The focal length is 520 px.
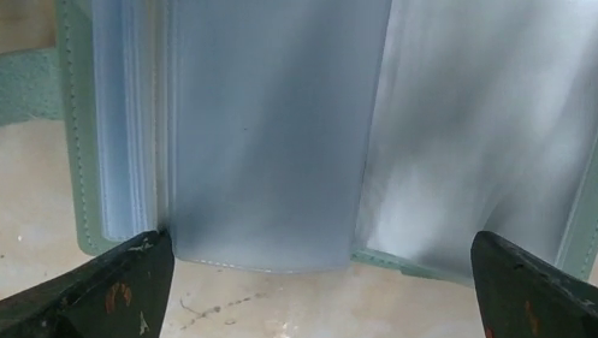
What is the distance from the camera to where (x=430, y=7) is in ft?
0.460

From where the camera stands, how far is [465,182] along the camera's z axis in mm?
160

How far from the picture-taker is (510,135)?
0.153 m

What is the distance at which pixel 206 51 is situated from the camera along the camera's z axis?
13.5 centimetres

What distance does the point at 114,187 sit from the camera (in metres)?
0.156

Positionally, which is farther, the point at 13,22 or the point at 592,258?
the point at 592,258

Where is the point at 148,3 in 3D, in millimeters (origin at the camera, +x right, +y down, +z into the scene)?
(-37, -41, 132)

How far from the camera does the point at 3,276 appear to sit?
7.20 inches

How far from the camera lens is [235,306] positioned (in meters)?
0.185

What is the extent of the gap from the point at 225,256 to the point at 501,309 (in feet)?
0.263

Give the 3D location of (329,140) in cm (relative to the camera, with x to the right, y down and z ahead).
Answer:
(0.9, -0.8, 14.7)

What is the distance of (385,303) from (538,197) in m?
0.063

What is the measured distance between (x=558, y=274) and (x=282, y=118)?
7.8 cm

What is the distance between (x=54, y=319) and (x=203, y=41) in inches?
2.97

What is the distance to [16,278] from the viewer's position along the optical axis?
0.600ft

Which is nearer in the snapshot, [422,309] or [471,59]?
[471,59]

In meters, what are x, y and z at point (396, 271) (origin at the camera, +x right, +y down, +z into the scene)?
(0.034, 0.035, 0.177)

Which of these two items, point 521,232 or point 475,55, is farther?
point 521,232

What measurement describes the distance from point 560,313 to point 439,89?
7.7cm

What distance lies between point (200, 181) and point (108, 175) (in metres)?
0.028

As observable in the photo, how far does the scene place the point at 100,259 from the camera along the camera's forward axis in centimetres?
11.7
